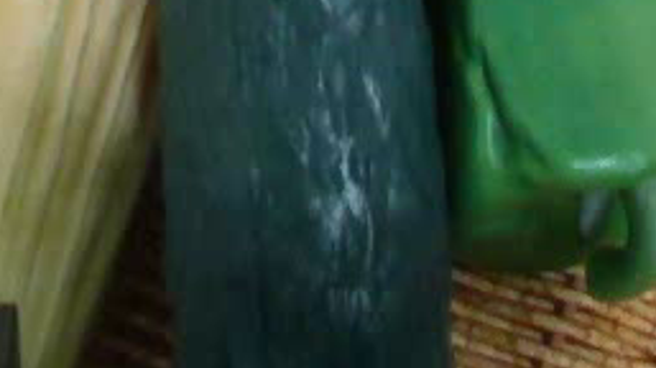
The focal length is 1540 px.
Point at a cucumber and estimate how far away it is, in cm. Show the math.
Position in the image: (297, 67)
Endpoints: (163, 75), (430, 60)
Size in pixels = sqrt((430 - 163)^2 + (75 - 60)^2) = 267 px
Physical size ≈ 3.5 cm
Distance from the camera = focal length * physical size / size in pixels = 1540 * 3.5 / 267 = 20.2 cm
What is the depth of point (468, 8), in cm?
21.0
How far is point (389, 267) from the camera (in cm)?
19.5
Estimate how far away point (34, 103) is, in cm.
20.7
